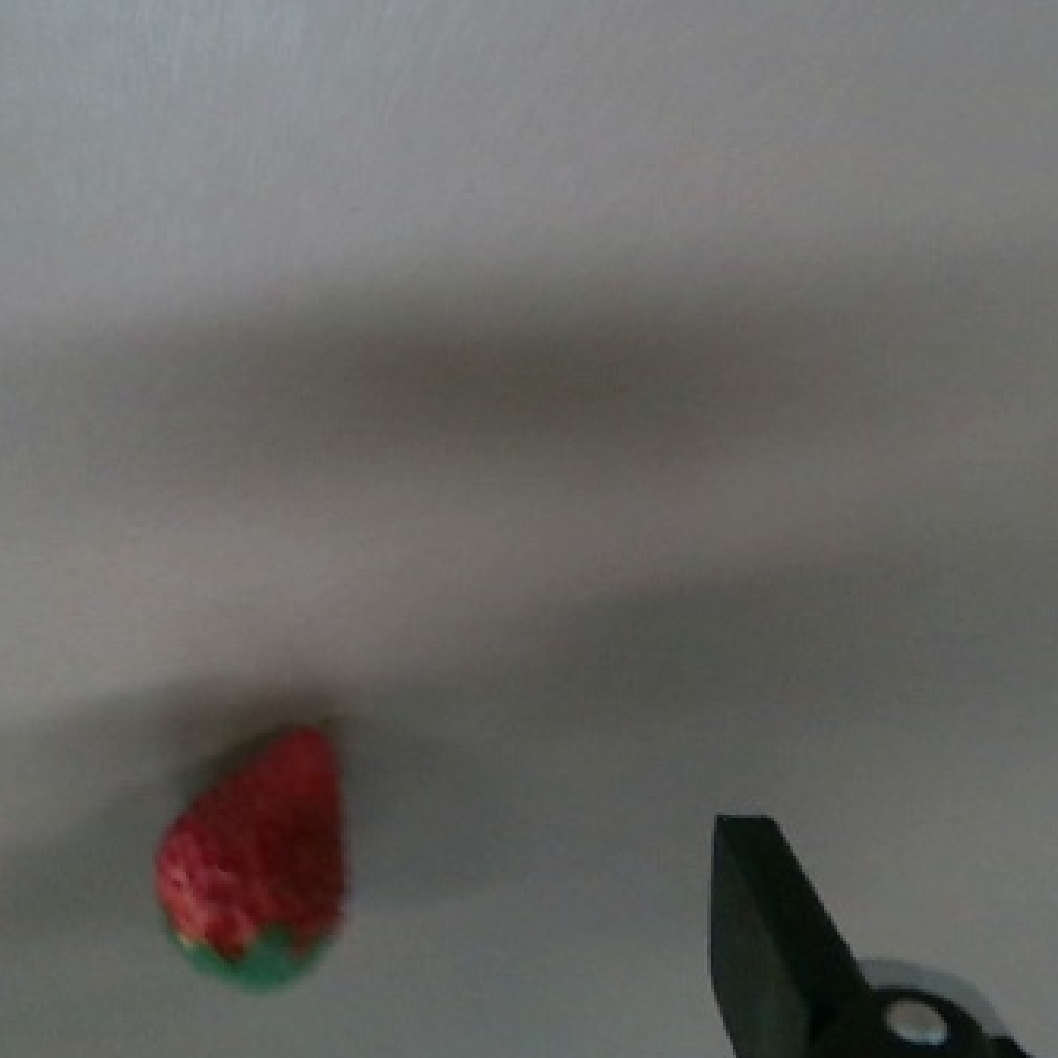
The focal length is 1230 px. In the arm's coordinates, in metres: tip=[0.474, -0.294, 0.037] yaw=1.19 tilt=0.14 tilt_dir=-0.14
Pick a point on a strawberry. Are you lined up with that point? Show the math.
Strawberry: at (247, 870)
Spot straight below the gripper: (359, 693)
Gap right in the picture ≈ -0.016 m
Gap up in the picture ≈ -0.012 m
Picture right, in the arm's axes = (cos(yaw), sin(yaw)) = (cos(1.19), sin(1.19)) = (0.372, 0.928)
Picture up, in the arm's axes = (-sin(yaw), cos(yaw)) = (-0.928, 0.372)
Move = gap right * picture right + gap up * picture up = -0.016 * (0.372, 0.928) + (-0.012) * (-0.928, 0.372) = (0.005, -0.019) m
Target = tip + move = (0.474, -0.294) + (0.005, -0.019) = (0.479, -0.313) m
Length of the move = sqrt(0.005^2 + (-0.019)^2) = 0.01965 m
Lined up (within 0.02 m)? 0.01965 < 0.02, so yes
